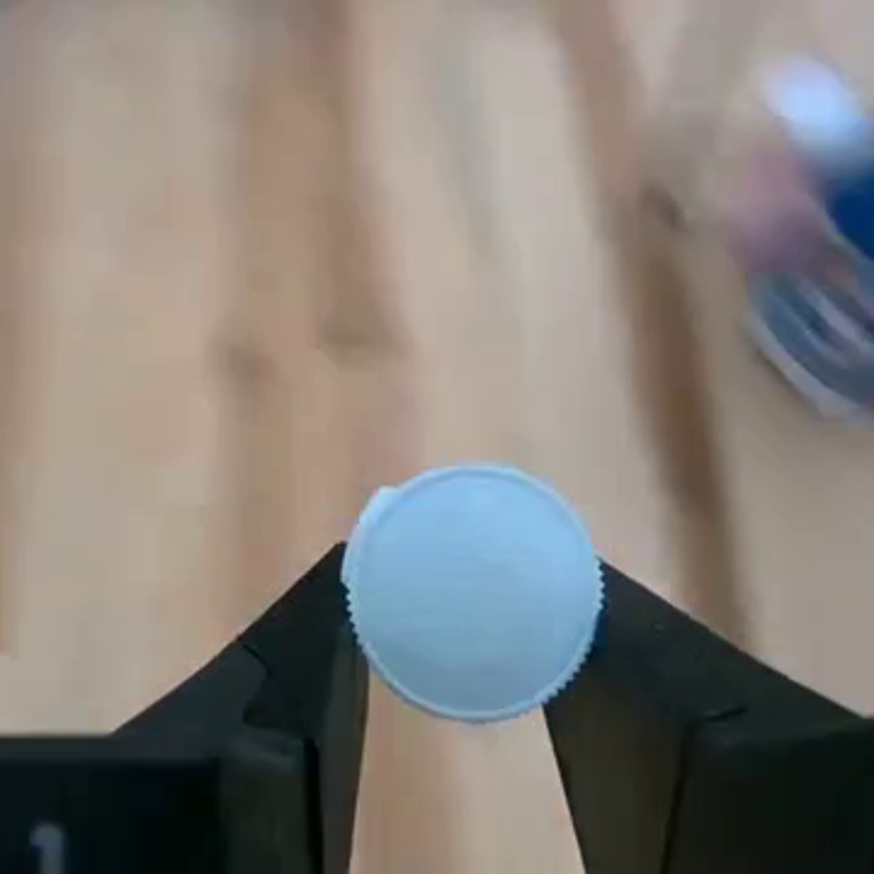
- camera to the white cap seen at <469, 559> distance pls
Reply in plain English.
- In camera coordinates, the white cap seen at <469, 559> has a depth of 8.5 cm.
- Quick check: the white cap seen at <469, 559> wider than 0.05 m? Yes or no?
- no
